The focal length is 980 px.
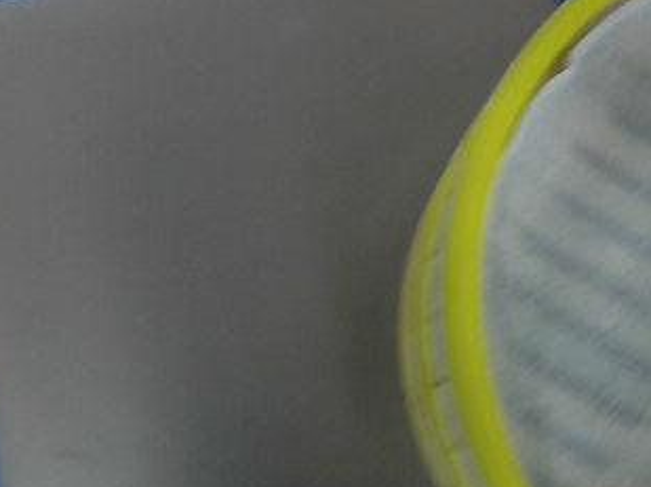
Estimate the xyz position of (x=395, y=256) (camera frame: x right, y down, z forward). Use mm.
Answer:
(25, 5, 363)

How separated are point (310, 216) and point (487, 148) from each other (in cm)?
11.2

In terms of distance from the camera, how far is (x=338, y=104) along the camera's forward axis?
37.1 centimetres

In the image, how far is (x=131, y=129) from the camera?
36.9 cm

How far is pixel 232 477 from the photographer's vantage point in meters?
0.35

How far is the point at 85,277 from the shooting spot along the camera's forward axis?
0.36 meters

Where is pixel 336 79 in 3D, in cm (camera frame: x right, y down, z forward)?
(0.4, -6.2, 37.2)

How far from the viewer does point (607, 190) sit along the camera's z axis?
0.28 metres

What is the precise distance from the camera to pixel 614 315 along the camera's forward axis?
0.906ft

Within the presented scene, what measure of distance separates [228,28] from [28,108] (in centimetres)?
8.3

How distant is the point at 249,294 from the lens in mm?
361

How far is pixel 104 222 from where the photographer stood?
0.36 meters

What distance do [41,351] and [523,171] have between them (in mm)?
190

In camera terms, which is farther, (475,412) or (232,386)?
(232,386)

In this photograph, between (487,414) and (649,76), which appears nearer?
(487,414)

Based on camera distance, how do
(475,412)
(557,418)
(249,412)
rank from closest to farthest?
(475,412)
(557,418)
(249,412)

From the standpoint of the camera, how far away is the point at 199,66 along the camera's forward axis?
373mm

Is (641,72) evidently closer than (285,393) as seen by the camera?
Yes

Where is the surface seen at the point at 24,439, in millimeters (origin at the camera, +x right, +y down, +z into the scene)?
(-112, 73, 353)

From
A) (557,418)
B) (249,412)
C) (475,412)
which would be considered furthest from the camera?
(249,412)

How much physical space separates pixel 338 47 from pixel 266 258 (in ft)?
0.28

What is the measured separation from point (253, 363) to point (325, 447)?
0.04 meters

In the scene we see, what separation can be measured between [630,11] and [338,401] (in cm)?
16.4
